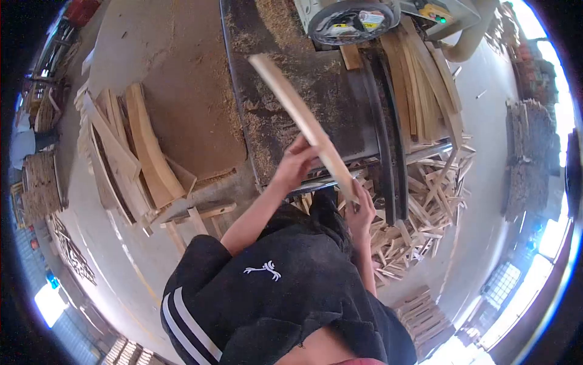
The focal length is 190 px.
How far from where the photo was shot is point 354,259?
499mm

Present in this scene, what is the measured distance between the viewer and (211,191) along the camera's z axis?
134.3 centimetres

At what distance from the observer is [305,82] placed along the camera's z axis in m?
0.500

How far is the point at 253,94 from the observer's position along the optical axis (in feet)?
1.611

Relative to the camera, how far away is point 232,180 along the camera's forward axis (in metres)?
1.365

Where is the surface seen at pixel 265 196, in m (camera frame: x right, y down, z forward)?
(-0.073, 0.053, 0.454)

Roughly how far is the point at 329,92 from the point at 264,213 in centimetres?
39.0

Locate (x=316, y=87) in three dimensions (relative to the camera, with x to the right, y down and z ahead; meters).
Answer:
(0.062, -0.260, 0.507)

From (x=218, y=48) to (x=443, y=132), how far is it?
83.3 cm

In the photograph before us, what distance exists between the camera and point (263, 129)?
514 mm

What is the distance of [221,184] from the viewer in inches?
52.86

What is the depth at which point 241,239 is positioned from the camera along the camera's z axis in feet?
1.449

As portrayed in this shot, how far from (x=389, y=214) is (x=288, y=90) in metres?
0.509

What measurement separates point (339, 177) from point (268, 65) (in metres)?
0.356

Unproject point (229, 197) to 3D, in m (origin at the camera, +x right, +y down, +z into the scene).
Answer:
(-0.529, 0.176, 1.431)

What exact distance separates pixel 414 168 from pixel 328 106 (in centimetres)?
73.9

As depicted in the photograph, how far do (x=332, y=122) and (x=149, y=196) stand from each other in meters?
0.601

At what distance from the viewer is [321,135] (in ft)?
1.489
